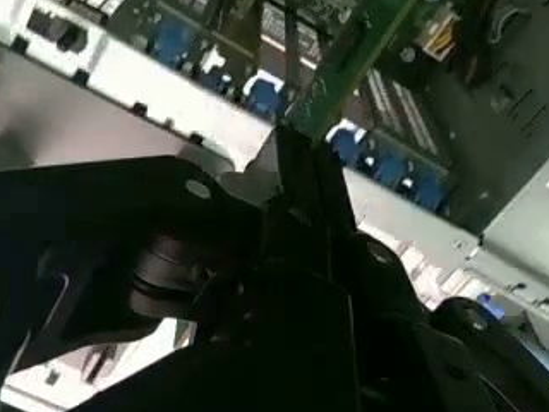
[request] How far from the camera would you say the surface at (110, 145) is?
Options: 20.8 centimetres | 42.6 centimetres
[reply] 42.6 centimetres
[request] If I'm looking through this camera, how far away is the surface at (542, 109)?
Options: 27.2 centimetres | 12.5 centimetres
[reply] 27.2 centimetres
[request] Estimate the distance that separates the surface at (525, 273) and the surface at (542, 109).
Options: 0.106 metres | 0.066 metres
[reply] 0.066 metres
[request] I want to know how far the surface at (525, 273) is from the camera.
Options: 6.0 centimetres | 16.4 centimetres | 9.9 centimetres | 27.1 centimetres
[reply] 27.1 centimetres
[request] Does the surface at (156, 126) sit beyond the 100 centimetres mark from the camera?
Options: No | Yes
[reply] No
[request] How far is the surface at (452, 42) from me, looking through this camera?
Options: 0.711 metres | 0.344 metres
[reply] 0.344 metres
